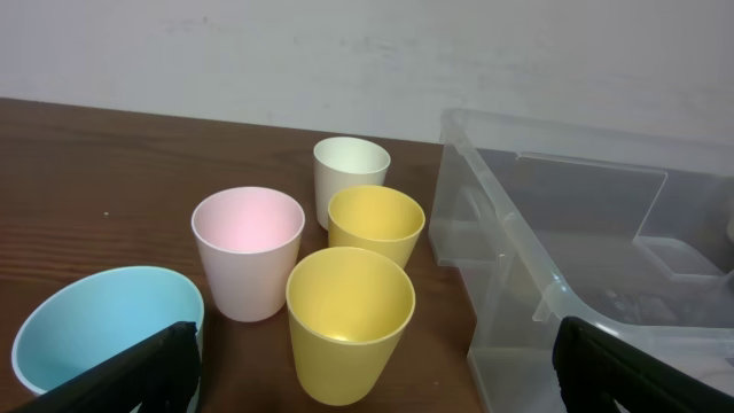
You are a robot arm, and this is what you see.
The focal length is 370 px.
- The blue cup at [123, 303] sideways from the fingers: how far?
- 13.8 cm to the left
- gripper pushed 10 cm where it points... still short of the white cup at [350, 160]?
- yes
- lateral offset of the pink cup at [248, 219] from the gripper fingers?
- 9.6 cm to the left
- How far do the fingertips need to slide left or right to match up with the white cup at [350, 160]?
- 2.0 cm to the left
- What's the distance from the claw tips to the container at [582, 216]?
- approximately 43.4 cm
